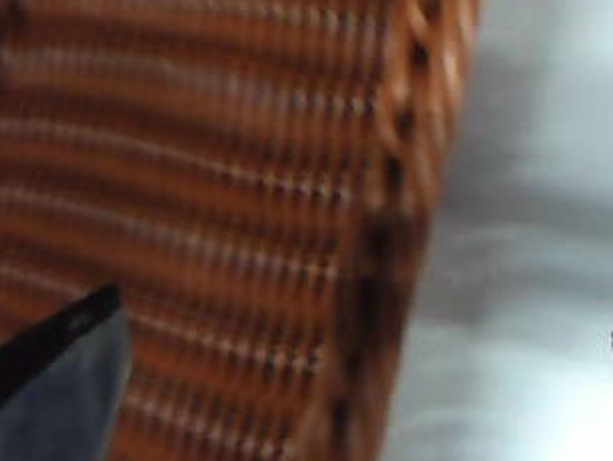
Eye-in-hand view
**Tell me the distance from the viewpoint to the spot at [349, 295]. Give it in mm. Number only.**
188

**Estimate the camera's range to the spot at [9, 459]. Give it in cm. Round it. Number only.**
10

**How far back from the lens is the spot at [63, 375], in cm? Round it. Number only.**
11

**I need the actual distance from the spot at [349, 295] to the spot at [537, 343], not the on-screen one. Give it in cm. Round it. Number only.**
6

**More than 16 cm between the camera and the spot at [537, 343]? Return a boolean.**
true

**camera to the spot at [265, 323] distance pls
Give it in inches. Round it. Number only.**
9

